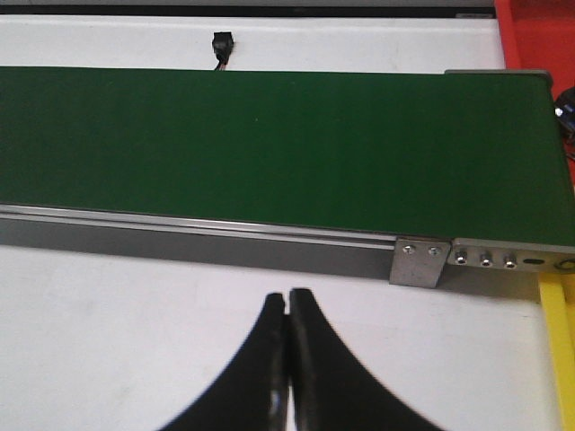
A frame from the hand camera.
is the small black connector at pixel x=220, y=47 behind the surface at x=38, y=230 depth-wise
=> Yes
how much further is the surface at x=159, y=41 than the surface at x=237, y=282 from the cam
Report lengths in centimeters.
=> 18.0 cm
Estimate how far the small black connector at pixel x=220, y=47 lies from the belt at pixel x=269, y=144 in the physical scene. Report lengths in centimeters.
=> 20.8 cm
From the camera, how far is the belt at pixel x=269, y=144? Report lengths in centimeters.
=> 33.2 cm
